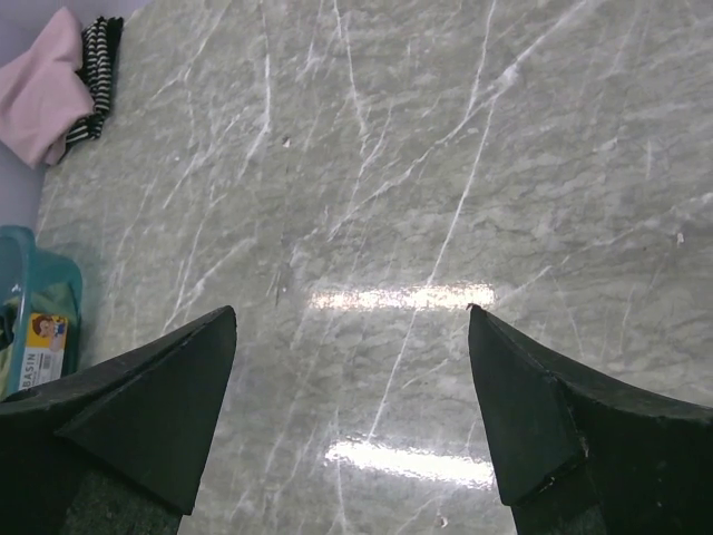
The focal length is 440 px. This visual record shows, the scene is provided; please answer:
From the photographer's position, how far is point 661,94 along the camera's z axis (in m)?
0.312

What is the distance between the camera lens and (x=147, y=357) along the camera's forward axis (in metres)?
0.099

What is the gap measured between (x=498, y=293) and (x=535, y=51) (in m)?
0.205

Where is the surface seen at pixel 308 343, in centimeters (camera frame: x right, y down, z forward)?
(-5.4, 7.4, 41.3)

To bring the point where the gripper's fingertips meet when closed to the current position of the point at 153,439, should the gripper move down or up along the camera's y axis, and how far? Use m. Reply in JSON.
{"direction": "down", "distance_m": 0.019}

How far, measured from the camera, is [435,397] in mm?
348

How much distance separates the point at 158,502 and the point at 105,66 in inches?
29.07

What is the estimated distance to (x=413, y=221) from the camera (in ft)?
1.264

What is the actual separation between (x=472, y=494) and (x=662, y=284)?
19.9cm

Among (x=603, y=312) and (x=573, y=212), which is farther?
(x=573, y=212)

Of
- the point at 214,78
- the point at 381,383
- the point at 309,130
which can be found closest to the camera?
the point at 381,383

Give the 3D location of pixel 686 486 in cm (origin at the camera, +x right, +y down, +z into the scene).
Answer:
(3.9, 2.7, 5.2)

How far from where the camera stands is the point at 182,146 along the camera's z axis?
55.6 cm

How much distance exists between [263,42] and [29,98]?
0.404 m

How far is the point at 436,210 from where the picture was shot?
1.237ft

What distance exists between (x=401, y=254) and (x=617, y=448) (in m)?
0.326

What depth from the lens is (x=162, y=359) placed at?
0.099 meters

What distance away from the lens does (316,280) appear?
0.421m

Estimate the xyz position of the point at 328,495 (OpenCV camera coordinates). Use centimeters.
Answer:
(-3.2, 19.9, 37.6)

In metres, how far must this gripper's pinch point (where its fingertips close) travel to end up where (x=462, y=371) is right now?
0.219

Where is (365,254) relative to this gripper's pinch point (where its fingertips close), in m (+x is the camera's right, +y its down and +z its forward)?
(0.006, -0.028, 0.252)

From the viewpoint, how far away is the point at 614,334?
0.298m

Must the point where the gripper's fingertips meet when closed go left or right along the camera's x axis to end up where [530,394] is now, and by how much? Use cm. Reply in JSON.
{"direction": "right", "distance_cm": 4.0}

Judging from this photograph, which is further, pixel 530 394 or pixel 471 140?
pixel 471 140

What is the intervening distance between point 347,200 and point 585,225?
0.209m

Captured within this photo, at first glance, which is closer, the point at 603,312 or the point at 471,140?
the point at 603,312

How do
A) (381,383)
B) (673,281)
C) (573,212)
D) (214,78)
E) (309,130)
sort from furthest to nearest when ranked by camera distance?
1. (214,78)
2. (309,130)
3. (381,383)
4. (573,212)
5. (673,281)
